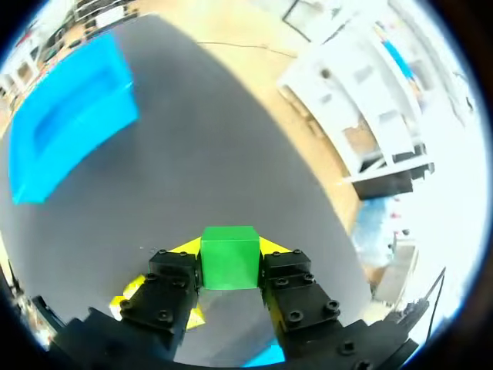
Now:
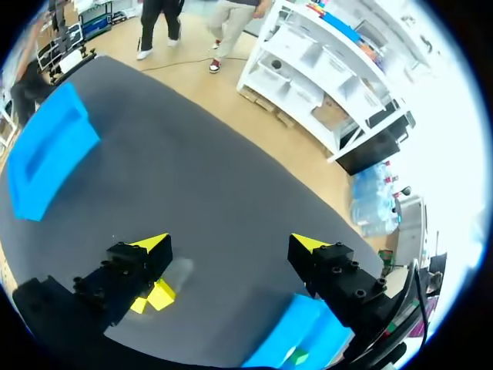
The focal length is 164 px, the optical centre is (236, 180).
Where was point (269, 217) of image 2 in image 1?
[306, 248]
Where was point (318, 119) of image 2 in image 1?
[347, 139]
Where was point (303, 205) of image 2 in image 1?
[334, 240]
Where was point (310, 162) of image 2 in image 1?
[328, 177]
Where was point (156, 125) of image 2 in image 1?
[213, 117]
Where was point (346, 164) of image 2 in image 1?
[360, 189]
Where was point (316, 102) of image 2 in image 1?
[351, 123]
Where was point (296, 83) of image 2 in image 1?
[338, 98]
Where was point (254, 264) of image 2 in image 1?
hidden
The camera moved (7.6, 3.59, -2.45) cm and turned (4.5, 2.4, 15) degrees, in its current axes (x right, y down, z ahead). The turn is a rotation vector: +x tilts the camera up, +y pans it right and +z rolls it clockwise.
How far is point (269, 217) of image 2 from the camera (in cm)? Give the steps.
Match in image 1: (306, 248)
Lens distortion: too large to triangulate
Estimated depth: about 24.8 cm
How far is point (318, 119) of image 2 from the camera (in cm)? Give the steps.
Match in image 1: (347, 139)
Lens distortion: too large to triangulate
Estimated depth: about 126.8 cm
